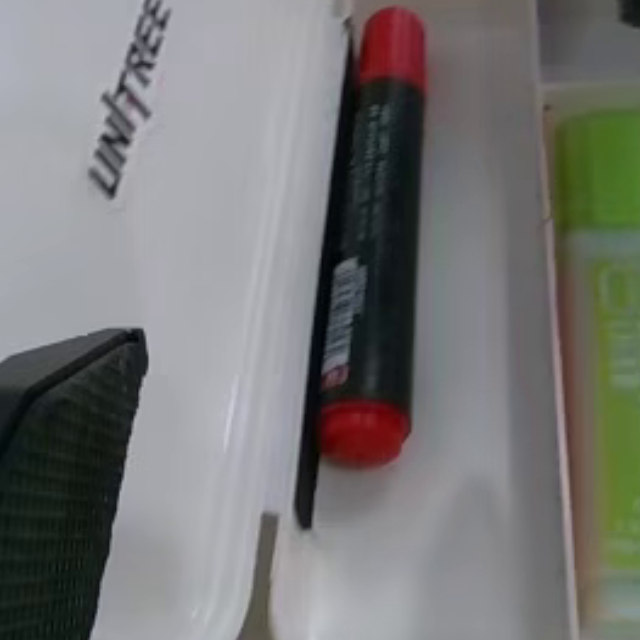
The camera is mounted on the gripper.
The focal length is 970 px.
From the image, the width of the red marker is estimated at 1.7 centimeters.
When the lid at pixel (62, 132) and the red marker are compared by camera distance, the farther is the red marker.
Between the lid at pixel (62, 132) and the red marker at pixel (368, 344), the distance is 6.7 centimeters.
